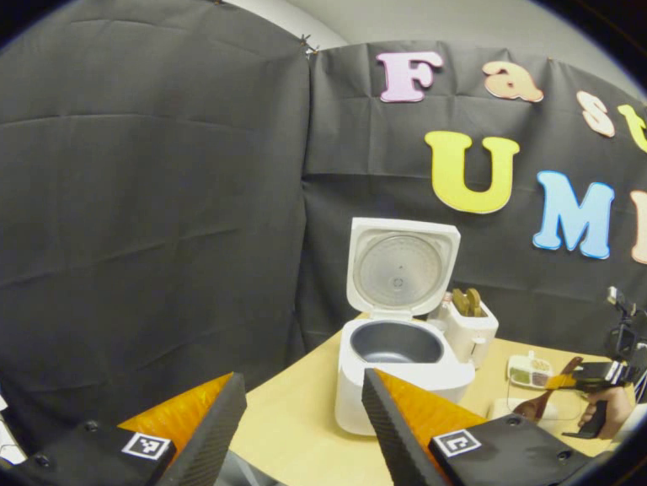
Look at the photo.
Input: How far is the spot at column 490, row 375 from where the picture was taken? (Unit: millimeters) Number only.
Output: 587
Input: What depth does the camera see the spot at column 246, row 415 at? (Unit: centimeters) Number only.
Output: 45.1
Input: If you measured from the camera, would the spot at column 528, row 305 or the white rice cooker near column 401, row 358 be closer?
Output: white rice cooker near column 401, row 358
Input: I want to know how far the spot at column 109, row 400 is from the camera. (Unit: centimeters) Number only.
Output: 47.3
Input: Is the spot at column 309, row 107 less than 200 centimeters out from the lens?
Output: yep
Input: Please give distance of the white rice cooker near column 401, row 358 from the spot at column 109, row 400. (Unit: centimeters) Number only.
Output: 87.7
